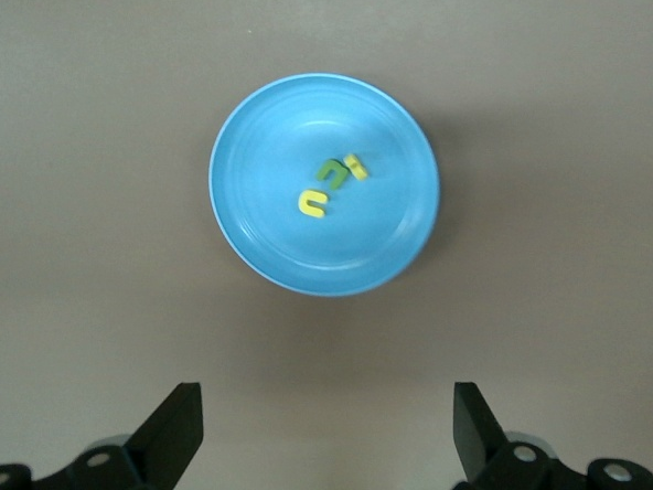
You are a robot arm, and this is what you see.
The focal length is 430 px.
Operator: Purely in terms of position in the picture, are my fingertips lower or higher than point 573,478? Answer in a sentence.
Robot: In the picture, the fingertips appear higher than point 573,478.
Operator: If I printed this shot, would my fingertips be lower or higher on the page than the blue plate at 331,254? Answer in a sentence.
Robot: The fingertips are lower in the shot.
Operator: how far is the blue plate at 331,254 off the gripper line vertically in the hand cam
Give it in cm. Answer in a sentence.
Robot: The up/down move of the end effector in its own frame that lines it up with the blue plate at 331,254 is 1.8 cm up.
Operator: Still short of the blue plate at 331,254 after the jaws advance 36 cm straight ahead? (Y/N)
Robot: N
